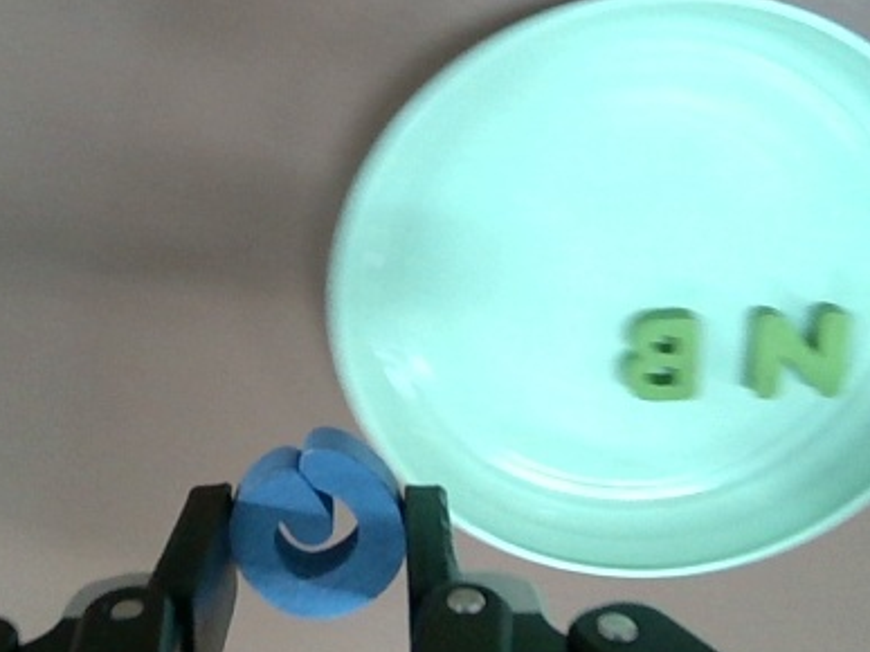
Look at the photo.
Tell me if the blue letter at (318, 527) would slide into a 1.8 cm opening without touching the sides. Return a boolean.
False
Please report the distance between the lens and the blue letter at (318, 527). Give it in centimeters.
15
